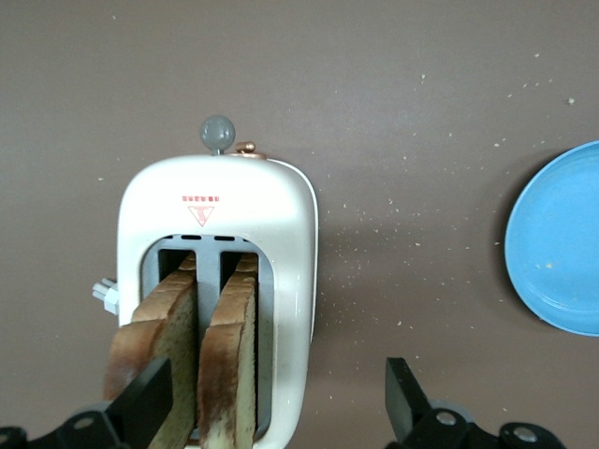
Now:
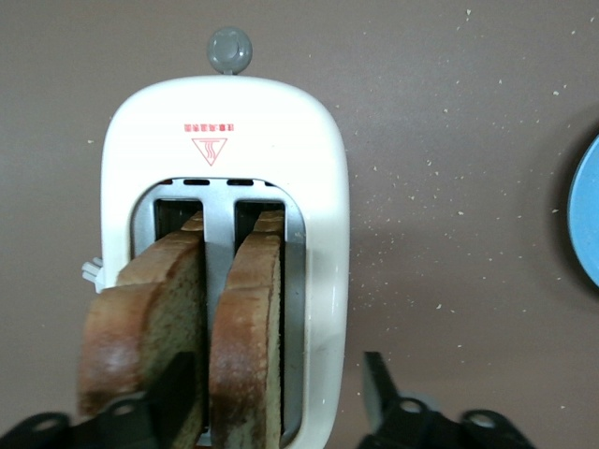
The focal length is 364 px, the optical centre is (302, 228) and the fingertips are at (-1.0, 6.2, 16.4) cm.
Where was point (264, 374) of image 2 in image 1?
[235, 388]
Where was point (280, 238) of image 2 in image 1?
[255, 279]
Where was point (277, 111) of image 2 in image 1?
[253, 187]
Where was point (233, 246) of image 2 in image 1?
[219, 285]
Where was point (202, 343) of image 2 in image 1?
[194, 360]
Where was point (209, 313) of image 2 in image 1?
[200, 336]
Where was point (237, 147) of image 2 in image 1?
[222, 213]
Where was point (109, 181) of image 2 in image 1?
[124, 235]
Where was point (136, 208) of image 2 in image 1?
[144, 256]
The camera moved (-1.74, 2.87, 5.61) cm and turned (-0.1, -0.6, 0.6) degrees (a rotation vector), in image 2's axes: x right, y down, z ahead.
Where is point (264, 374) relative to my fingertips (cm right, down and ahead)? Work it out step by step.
Match in image 1: (235, 388)
Lens distortion: small, but there's too little parallax to triangulate reliably
Depth ≈ 11.6 cm
Right of the camera = (x - centre x) * depth / focal length = (264 - 302) * 11.6 / 364 = -1.2 cm
Down from the camera = (y - centre y) * depth / focal length = (374 - 228) * 11.6 / 364 = 4.7 cm
From the fingertips = (right, down, depth) - fingertips = (-1.2, 4.7, 11.6) - (-1.0, 6.2, 16.4) = (-0.2, -1.5, -4.8) cm
If I closed now, would that point be between the fingertips? no
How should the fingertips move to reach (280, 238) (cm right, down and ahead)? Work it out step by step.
Match in image 1: (255, 279)
Lens distortion: small
Without the rotation = (255, 279) rotated by (0.1, 0.6, -0.6) degrees = (259, 279)
Parallax in y = 279 - 238 = 41 px
Pixels from centre = 279 - 228 = 51 px
Depth = (focal length * move down - pixels from centre * move ahead) / parallax = (364 * 2.87 - 51 * 5.61) / 41 = (1044.68 - 286.11) / 41 = 758.57 / 41 = 18.5 cm
Right of the camera = (x - centre x) * depth / focal length = (280 - 302) * 18.5 / 364 = -1.1 cm
Down from the camera = (y - centre y) * depth / focal length = (238 - 228) * 18.5 / 364 = 0.5 cm
From the fingertips = (right, down, depth) - fingertips = (-1.1, 0.5, 18.5) - (-1.0, 6.2, 16.4) = (-0.1, -5.7, 2.1) cm
If I closed now, would that point be between the fingertips? no
